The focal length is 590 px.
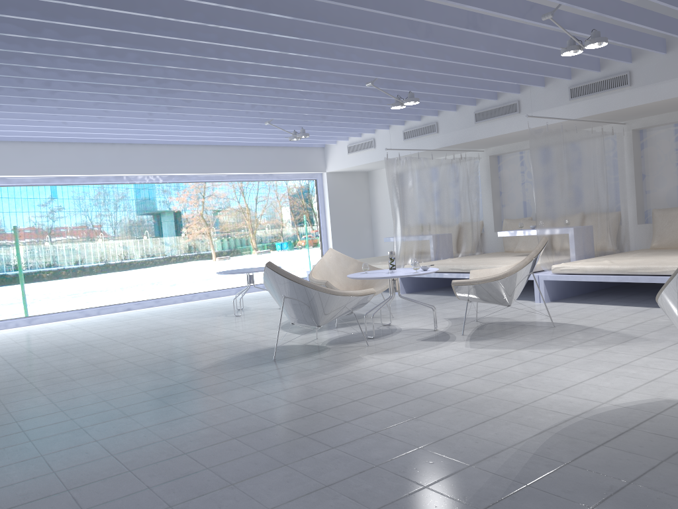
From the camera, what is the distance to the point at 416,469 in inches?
91.0

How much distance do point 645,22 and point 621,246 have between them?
3.15 meters

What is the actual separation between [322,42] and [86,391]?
314cm

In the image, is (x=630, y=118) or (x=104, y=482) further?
(x=630, y=118)

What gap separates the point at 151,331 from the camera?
648 centimetres

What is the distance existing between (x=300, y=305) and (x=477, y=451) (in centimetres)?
234

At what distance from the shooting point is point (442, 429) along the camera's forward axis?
8.93 feet

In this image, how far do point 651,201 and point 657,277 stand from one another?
2544mm

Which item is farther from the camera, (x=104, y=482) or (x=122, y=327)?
(x=122, y=327)

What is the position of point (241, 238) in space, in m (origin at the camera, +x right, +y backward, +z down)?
(-1.94, -11.68, -0.31)

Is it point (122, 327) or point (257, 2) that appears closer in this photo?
point (257, 2)

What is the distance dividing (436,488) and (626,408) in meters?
1.22

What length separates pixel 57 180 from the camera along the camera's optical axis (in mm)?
8154

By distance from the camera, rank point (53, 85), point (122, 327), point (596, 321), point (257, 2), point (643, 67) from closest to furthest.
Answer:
point (257, 2) < point (596, 321) < point (53, 85) < point (643, 67) < point (122, 327)

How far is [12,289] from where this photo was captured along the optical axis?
926cm

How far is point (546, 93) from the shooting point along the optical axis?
707 centimetres

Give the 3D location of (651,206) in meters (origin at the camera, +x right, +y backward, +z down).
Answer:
(3.93, -7.38, -0.60)

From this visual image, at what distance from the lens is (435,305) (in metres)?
6.65

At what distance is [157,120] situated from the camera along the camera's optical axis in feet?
24.3

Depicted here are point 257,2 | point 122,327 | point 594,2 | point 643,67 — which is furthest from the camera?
point 122,327

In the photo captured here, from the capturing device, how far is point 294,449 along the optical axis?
264 cm

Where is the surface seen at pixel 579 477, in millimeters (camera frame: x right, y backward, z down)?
(872, -2127, 807)

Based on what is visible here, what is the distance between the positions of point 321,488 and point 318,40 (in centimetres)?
354
